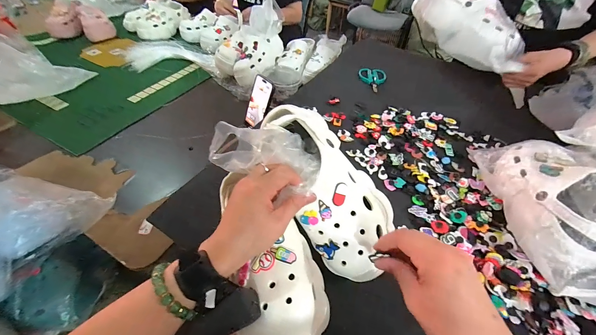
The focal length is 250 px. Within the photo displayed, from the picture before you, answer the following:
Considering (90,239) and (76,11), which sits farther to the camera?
(76,11)

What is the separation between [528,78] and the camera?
22.24 inches

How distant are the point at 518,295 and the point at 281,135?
1.347 ft

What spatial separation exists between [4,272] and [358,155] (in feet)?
2.109

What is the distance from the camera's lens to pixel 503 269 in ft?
1.259

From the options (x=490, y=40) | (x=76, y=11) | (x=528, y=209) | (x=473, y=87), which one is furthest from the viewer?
(x=76, y=11)

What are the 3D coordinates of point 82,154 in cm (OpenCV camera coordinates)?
(-56.1, -3.4, 65.3)

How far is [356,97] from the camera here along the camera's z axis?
86.3 centimetres

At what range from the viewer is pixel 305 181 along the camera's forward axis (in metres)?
0.305

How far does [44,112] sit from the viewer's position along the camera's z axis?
28.79 inches

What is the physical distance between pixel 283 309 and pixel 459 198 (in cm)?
40.0

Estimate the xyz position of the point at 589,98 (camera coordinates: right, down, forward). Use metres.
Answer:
(0.691, -0.163, 0.595)

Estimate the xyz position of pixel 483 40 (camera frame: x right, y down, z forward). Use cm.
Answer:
(43.0, -29.3, 58.2)

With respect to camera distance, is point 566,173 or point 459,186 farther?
point 459,186

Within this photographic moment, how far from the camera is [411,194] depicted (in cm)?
48.6

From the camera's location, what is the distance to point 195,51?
3.300 ft

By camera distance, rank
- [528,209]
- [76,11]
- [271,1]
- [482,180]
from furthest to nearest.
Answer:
1. [76,11]
2. [271,1]
3. [482,180]
4. [528,209]

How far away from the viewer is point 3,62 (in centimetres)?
87.0

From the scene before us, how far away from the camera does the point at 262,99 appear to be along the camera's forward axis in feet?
2.286

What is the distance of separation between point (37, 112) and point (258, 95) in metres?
0.639

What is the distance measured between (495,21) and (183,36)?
1.101 metres

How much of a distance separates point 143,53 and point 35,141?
50.0 centimetres

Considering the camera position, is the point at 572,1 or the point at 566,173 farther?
the point at 572,1
